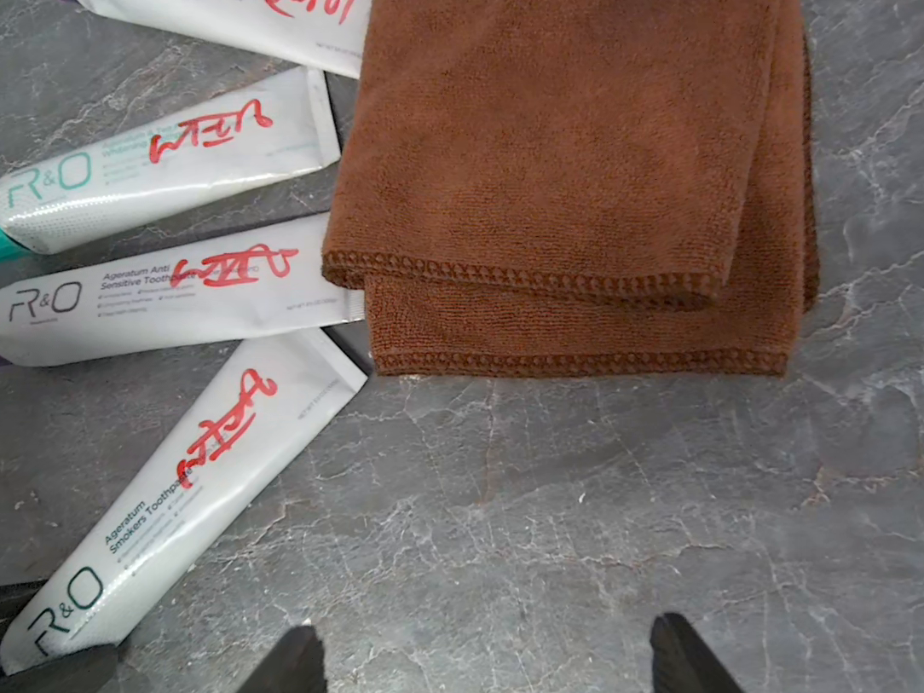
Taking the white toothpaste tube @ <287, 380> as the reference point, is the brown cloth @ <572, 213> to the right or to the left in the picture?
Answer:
right
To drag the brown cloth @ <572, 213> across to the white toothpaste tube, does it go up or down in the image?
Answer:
down
